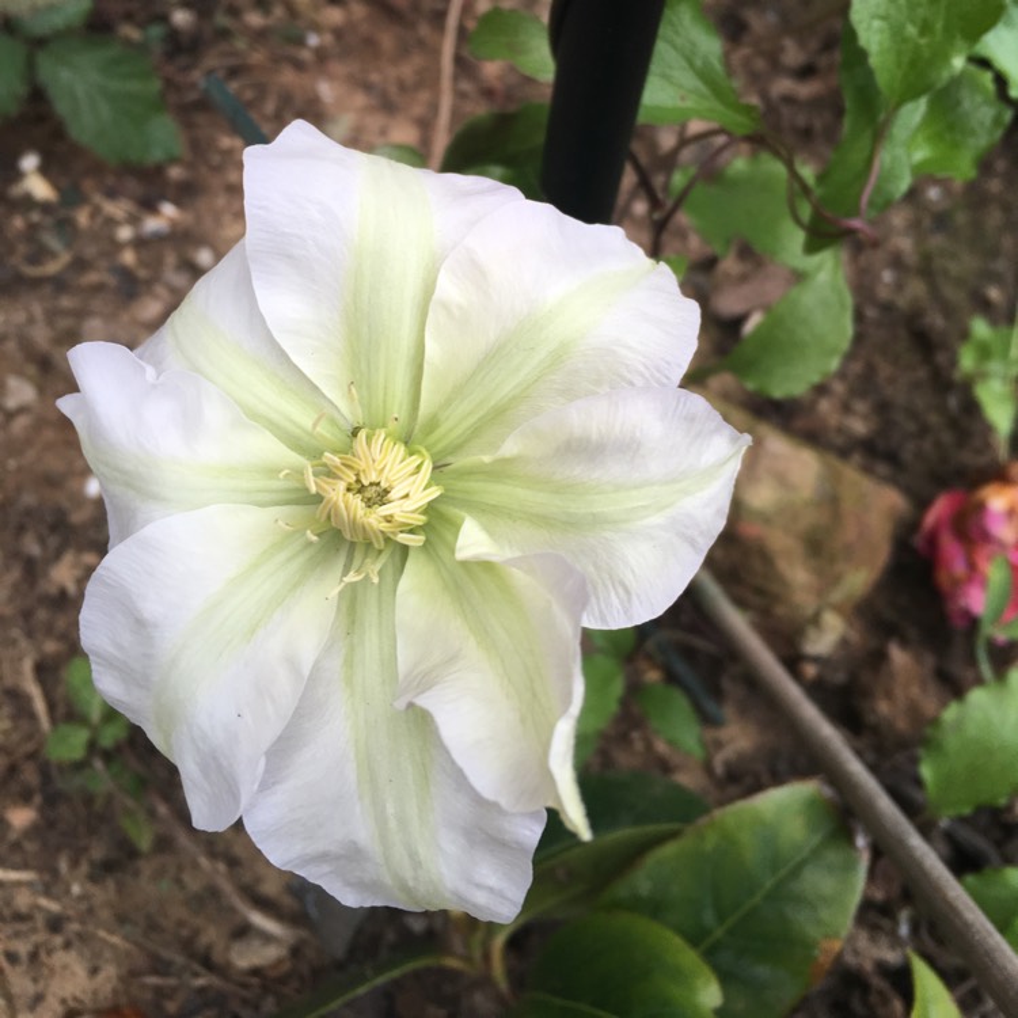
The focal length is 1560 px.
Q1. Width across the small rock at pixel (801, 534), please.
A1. 6.9 cm

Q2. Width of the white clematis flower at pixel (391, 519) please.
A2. 12.3 cm

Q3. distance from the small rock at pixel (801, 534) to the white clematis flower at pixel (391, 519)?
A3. 23.2 cm

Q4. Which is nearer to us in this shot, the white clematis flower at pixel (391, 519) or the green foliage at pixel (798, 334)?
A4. the white clematis flower

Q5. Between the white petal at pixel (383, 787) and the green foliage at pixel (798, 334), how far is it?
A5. 17.6 cm

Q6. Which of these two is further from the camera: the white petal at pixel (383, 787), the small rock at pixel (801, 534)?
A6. the small rock

